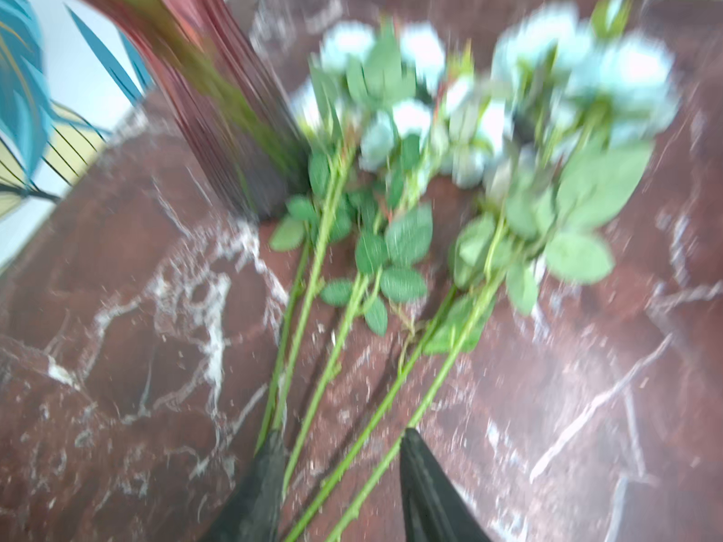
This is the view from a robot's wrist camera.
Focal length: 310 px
Prompt: If you reflected this image in a mirror held along its bottom edge, would the reflection show the blooms to the left or right of the vase?
(A) right (B) left
Response: (A)

Prompt: Is the blooms the wrong answer to 'which is more to the right in this image, the blooms or the vase?'
(A) yes (B) no
Response: (B)

